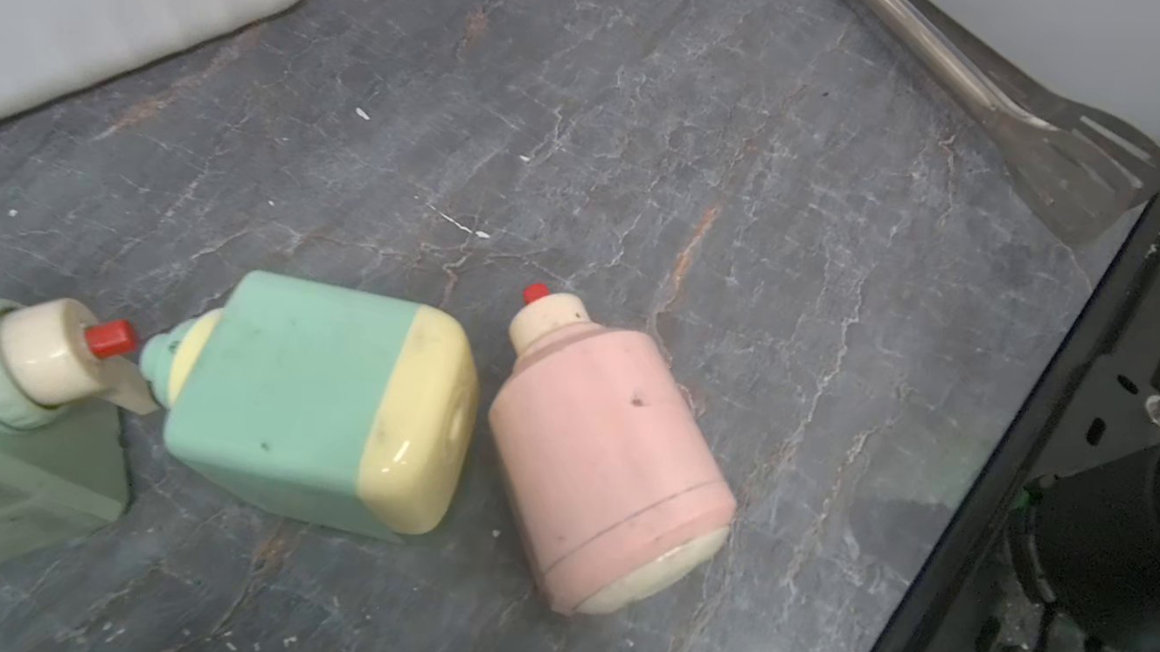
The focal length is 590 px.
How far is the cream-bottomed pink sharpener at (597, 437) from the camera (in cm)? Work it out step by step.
Physical size: about 5.4 cm
Edges: (505, 482), (685, 396)
Size in pixels = sqrt((685 - 505)^2 + (482 - 396)^2) = 199 px
Depth = focal length * physical size / size in pixels = 590 * 5.4 / 199 = 16.0 cm
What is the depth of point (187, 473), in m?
0.213
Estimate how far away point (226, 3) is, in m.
0.277
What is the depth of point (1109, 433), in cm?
26.6
